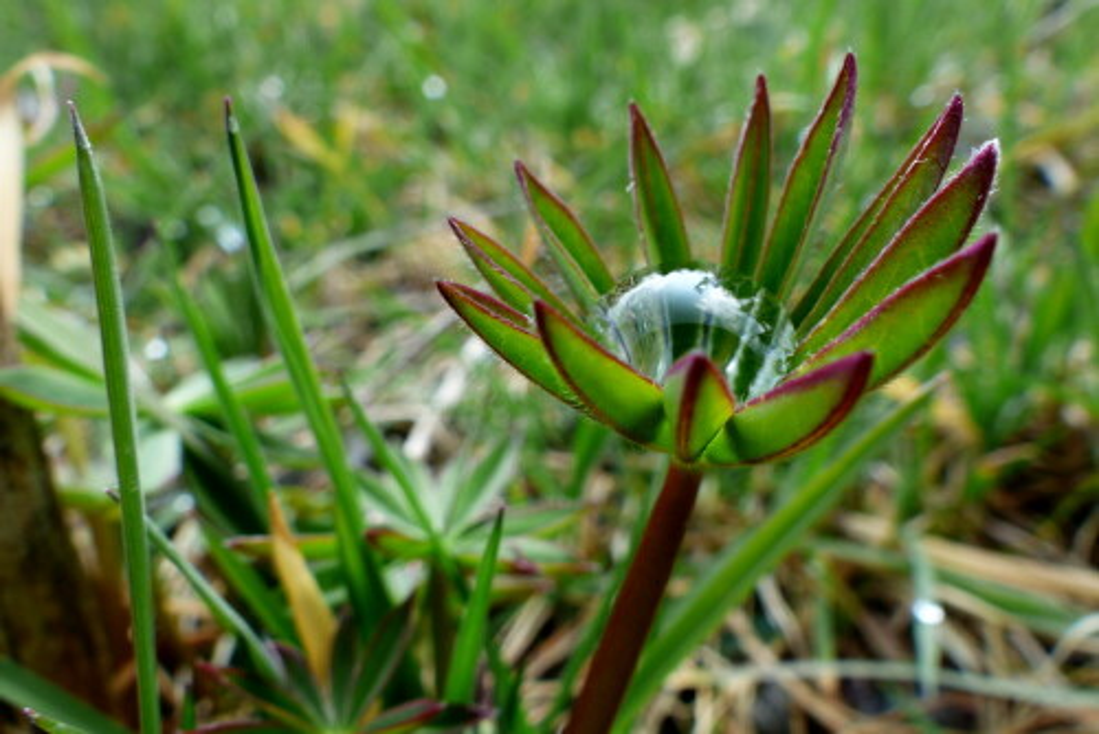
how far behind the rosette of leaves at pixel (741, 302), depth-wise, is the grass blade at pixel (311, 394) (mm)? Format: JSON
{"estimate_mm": 33}
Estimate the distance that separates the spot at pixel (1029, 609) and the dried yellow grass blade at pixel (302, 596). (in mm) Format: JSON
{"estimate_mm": 92}
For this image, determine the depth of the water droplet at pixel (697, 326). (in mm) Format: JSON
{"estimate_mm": 113}
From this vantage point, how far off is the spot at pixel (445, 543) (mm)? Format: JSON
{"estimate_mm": 159}
